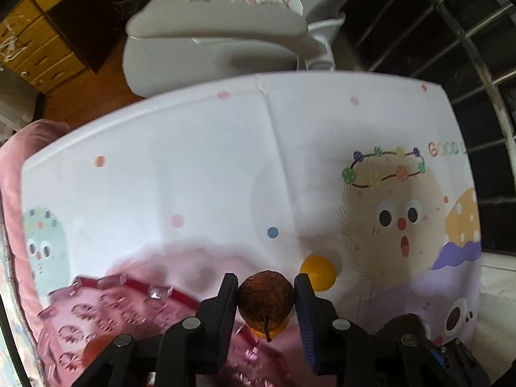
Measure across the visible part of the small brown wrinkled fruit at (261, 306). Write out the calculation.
Actual size: about 3.2 cm
Edge pixels: (245, 323), (288, 280)
Apparent size = sqrt((288 - 245)^2 + (323 - 280)^2) = 61 px
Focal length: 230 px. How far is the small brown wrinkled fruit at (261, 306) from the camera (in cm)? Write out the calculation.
Depth = focal length * actual size / apparent size = 230 * 3.2 / 61 = 12.1 cm
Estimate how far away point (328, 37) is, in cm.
30.9
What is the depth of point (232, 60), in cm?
40.1
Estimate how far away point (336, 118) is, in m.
0.225
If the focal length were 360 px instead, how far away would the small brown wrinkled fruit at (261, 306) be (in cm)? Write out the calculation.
Depth = focal length * actual size / apparent size = 360 * 3.2 / 61 = 18.9 cm
